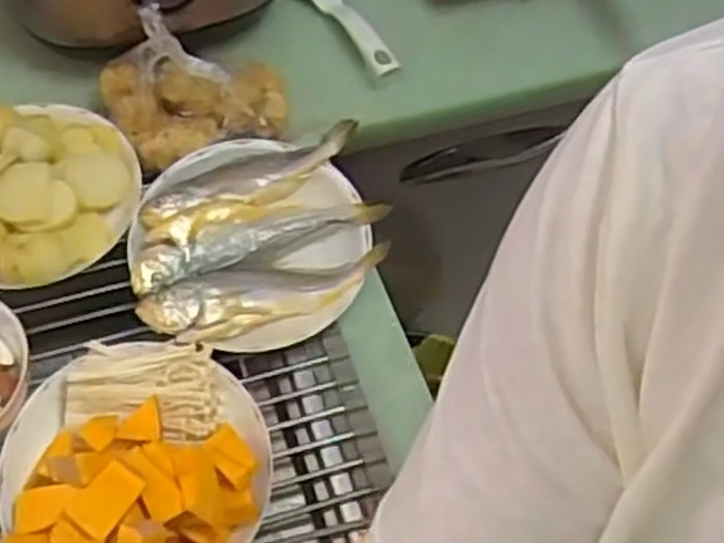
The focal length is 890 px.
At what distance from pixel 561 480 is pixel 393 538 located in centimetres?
7.5

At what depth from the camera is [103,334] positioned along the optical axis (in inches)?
26.47

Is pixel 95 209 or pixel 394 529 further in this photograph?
pixel 95 209

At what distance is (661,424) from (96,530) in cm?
38.7

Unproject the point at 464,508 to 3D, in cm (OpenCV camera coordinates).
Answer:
(3.3, 7.9, 30.5)

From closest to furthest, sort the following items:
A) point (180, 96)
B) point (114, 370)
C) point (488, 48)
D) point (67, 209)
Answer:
point (114, 370) → point (67, 209) → point (180, 96) → point (488, 48)

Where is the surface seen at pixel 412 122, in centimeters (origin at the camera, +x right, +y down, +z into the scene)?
(4.6, -13.8, 82.9)

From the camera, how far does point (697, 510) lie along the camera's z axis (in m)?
0.26

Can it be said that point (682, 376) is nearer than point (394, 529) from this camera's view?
Yes

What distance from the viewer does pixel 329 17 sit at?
2.746 feet

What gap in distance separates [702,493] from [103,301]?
51.3 cm

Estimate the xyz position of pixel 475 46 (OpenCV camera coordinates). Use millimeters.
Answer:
(108, -218, 867)

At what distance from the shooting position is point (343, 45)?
83.6cm

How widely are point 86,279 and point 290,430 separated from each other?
19.6 centimetres

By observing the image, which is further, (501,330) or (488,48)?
(488,48)

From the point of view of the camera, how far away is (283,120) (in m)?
0.75

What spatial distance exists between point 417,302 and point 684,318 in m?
1.00

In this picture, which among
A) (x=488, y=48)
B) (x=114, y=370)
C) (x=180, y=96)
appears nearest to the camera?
(x=114, y=370)

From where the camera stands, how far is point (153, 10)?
69.2 cm

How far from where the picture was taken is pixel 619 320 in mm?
252

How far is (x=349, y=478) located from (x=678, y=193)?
435 mm

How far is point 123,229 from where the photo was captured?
0.68 metres

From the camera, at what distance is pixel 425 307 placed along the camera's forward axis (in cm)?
126.1
